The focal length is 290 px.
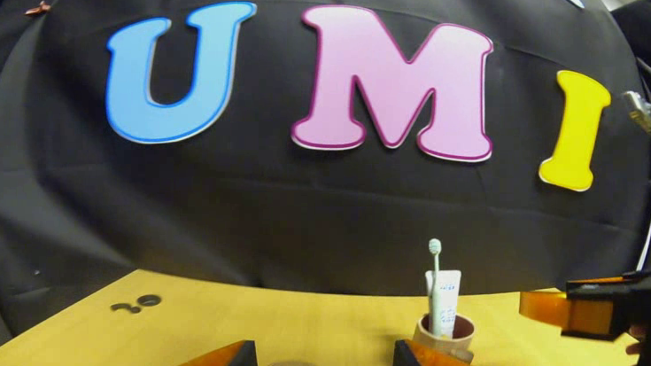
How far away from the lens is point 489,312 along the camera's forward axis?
450 millimetres

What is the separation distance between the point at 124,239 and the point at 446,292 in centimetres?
63.5

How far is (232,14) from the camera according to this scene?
42.9 centimetres

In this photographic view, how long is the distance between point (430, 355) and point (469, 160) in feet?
1.505

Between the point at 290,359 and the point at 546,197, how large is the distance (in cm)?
61.8

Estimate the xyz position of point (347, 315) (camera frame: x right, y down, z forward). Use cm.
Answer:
(4.0, 27.1, 45.9)

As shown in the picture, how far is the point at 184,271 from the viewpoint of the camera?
1.790ft

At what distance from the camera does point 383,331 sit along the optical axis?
0.406m

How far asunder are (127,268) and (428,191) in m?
0.692

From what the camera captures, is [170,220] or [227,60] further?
[170,220]

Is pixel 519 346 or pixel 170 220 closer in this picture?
pixel 519 346

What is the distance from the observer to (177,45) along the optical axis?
0.430m

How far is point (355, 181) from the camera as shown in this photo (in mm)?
499

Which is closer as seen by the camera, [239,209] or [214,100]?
[214,100]

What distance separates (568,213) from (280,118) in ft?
2.215

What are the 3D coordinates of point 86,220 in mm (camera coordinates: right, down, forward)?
(-538, 69, 465)

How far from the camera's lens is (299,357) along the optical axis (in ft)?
1.071

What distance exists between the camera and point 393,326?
1.382 feet

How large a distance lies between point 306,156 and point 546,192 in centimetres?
52.1

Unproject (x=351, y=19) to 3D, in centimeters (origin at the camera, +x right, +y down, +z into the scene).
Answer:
(4.5, -34.5, 44.2)

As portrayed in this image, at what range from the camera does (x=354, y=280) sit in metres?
0.544
